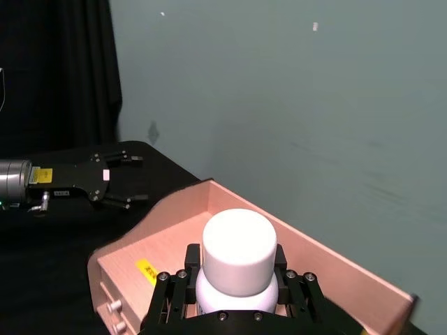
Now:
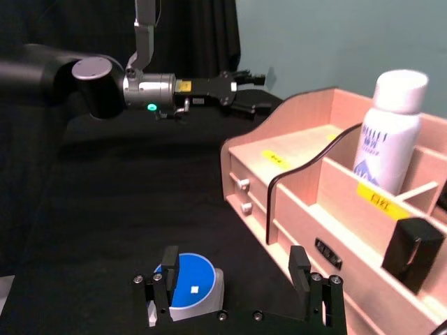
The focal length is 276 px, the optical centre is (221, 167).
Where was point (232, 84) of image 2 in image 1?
[105, 171]
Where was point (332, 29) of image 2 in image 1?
[209, 103]
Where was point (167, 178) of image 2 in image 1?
[19, 285]
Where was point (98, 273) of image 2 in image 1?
out of view
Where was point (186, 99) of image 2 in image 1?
[45, 193]
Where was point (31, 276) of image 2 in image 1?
out of view
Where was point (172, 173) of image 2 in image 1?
[26, 276]
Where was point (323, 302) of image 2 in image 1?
on the gripper
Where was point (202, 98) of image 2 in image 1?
[67, 191]
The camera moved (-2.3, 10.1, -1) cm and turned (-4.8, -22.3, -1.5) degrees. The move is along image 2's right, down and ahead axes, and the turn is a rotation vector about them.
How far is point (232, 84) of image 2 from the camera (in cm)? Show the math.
Match in image 1: (105, 171)
Lens distortion: small
With the camera's turn undone = (105, 171) rotated by (4.8, 22.3, 1.5) degrees = (219, 147)
Parallax in y = 147 - 84 = 63 px
Pixels from centre = 147 - 167 = -20 px
Depth = (focal length * move down - pixels from centre * move ahead) / parallax = (276 * 10.1 - (-20) * (-1)) / 63 = (2787.6 - 20) / 63 = 2767.6 / 63 = 43.9 cm
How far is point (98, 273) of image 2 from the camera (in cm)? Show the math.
Match in image 1: out of view, so can't triangulate
Estimated depth ~ 30.4 cm
